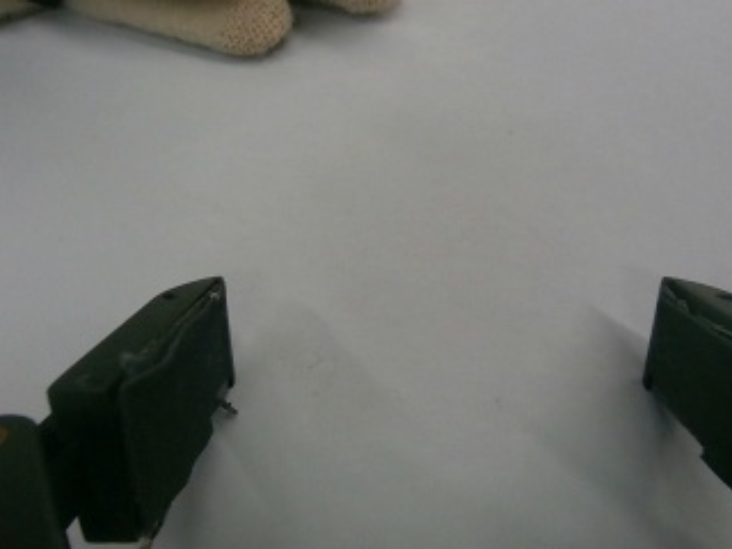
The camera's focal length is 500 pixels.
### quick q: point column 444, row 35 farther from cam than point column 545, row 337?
yes

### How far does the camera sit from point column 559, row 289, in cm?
Roughly 10.8 centimetres.

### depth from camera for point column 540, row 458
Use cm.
9.3 centimetres from the camera.

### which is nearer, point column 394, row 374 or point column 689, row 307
It looks like point column 689, row 307 is nearer.

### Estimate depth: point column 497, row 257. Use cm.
I'd estimate 11.3 centimetres.

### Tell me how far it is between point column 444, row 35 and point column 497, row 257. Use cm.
Close to 7.8 centimetres.

